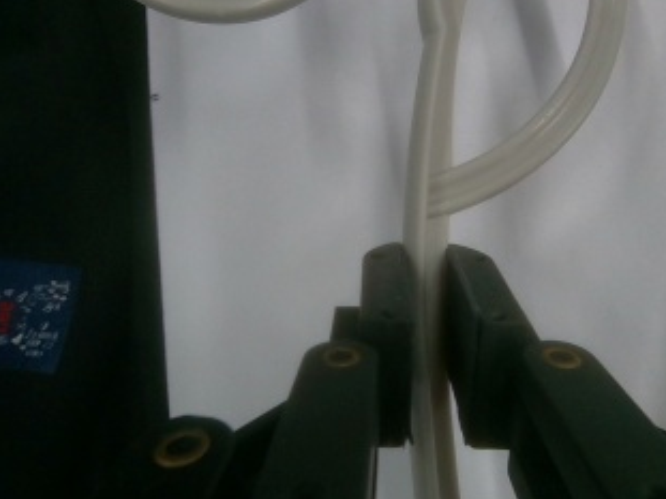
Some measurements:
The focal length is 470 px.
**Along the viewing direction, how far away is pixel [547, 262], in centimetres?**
Maybe 13.4 centimetres.

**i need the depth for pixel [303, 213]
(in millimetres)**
Roughly 156 millimetres.

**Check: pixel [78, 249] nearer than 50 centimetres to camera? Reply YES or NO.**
YES

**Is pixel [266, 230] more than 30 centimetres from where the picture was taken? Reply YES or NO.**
NO

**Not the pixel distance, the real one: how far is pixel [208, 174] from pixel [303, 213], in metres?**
0.038 metres

